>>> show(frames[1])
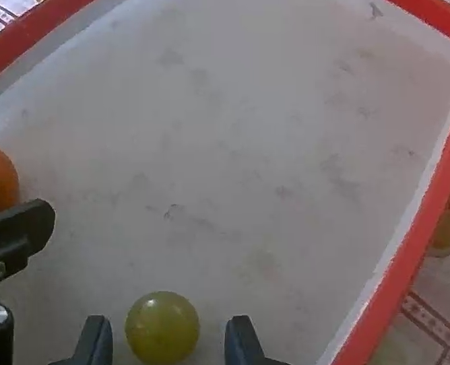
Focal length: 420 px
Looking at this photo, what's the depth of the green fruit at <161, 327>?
approx. 0.112 metres

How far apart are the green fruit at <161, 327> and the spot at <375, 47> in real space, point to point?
approx. 0.186 metres

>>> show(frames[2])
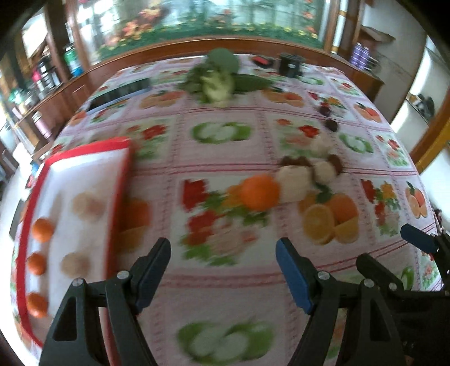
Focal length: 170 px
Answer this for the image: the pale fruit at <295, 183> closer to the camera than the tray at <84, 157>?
yes

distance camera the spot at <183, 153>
approx. 0.208 metres

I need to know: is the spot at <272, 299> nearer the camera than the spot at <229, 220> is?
yes

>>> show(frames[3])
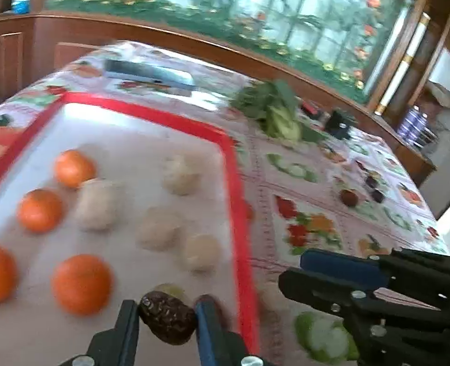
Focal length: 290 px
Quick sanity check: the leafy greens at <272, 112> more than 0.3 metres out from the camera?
yes

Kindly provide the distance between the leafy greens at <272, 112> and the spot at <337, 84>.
approx. 1.180 metres

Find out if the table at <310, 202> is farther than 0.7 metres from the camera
no

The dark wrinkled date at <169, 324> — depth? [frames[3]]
approx. 0.101 metres

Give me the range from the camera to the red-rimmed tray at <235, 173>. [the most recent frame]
approx. 0.276 metres

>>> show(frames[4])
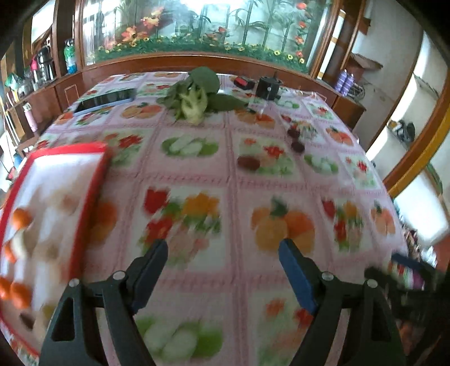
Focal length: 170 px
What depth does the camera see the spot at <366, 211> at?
approx. 0.233 metres

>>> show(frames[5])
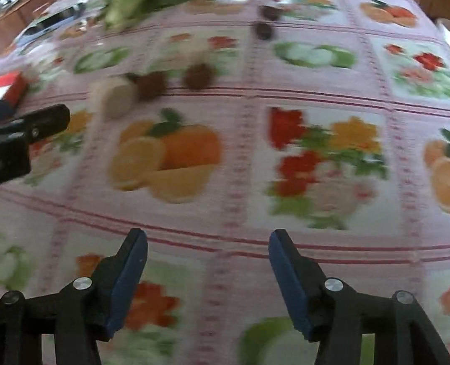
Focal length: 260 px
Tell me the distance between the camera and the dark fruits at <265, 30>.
approx. 0.234 metres

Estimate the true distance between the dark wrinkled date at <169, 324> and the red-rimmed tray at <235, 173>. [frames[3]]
approx. 0.189 metres

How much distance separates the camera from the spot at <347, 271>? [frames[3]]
approx. 0.157 metres

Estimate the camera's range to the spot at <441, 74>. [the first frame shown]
approx. 0.205 metres

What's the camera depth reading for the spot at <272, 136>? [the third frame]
approx. 0.461 metres

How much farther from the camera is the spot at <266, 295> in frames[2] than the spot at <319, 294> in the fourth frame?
0.070 metres

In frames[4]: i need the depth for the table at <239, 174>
approx. 0.230 metres

